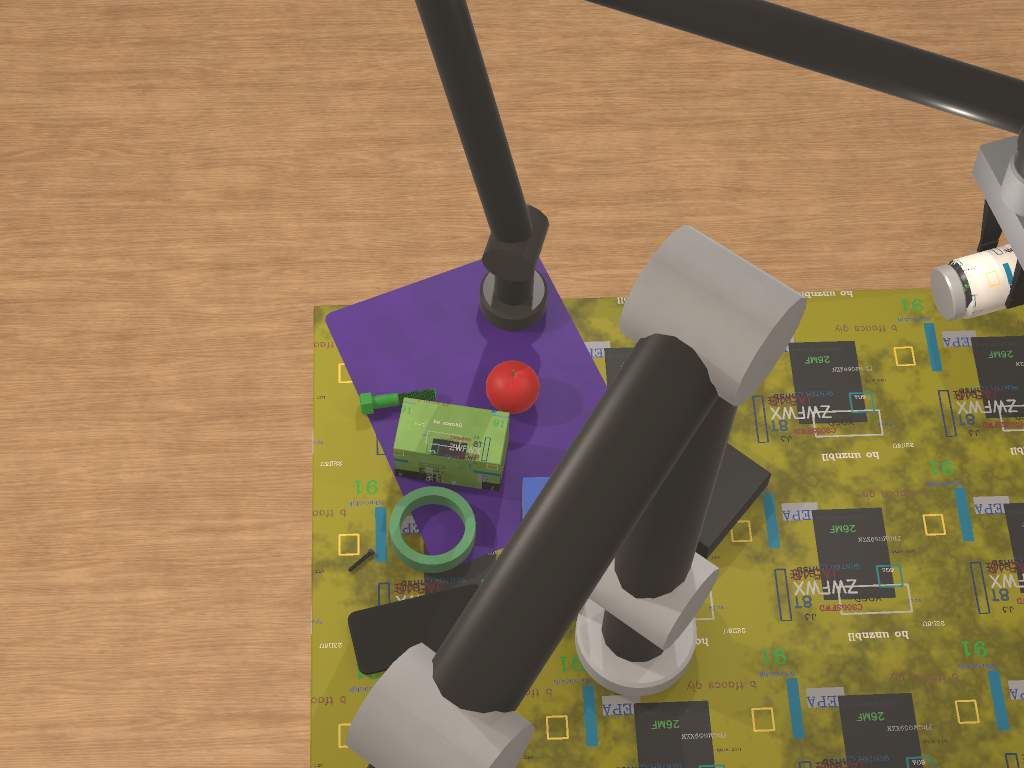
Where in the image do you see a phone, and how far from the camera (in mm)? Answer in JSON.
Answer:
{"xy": [405, 626], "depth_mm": 2022}

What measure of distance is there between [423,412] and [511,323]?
19.0 centimetres

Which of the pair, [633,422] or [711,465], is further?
[711,465]

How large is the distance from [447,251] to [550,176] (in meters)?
0.26

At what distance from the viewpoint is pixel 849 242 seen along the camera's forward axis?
3.36m

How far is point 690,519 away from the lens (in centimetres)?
167.3

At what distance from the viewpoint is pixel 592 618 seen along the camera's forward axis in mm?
2002

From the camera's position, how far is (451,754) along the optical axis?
1.38m

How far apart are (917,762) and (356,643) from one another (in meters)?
0.63

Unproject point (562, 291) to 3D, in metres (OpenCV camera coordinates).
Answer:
(0.092, -0.169, 3.293)

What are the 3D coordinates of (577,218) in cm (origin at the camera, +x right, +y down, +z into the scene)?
(12.3, -31.0, 337.2)

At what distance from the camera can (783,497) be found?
6.952 feet

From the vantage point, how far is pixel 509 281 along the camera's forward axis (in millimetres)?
2153

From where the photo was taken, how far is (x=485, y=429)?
6.803 ft

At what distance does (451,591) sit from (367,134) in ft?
5.24

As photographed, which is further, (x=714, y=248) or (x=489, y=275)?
(x=489, y=275)

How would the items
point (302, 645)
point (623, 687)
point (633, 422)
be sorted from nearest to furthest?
point (633, 422) → point (623, 687) → point (302, 645)

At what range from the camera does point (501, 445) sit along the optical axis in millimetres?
2064
